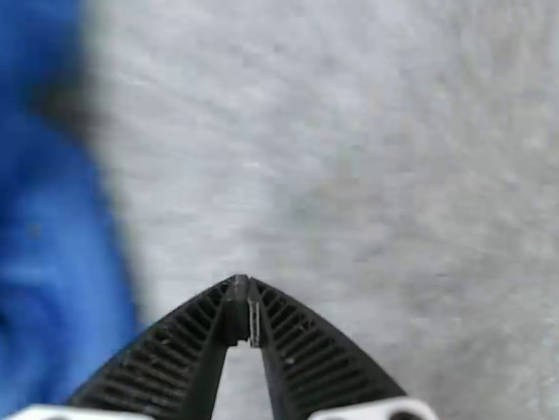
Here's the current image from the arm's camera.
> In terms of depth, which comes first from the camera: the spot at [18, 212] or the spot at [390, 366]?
The spot at [18, 212].
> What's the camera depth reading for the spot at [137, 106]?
Approximately 12.7 cm.
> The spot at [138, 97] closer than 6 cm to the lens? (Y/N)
N.
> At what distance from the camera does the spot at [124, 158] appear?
Approximately 13.0 cm.
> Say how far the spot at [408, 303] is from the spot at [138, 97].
Approximately 10.6 cm.
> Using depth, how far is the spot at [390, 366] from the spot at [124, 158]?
Approximately 10.9 cm.
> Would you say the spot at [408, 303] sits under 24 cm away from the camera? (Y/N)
Y.
